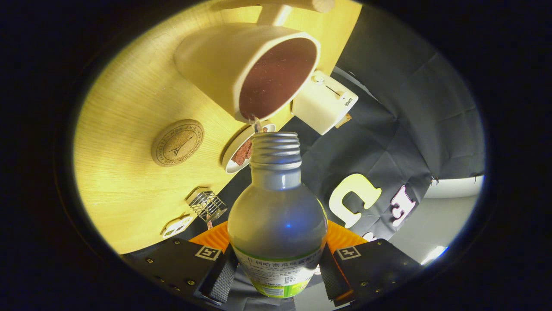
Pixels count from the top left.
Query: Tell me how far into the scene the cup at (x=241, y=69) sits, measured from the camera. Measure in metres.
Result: 0.041 m
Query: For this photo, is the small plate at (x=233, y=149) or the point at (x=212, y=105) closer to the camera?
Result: the point at (x=212, y=105)
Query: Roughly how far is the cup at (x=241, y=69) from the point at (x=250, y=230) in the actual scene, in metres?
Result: 0.088 m
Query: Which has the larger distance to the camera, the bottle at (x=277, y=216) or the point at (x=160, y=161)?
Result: the point at (x=160, y=161)
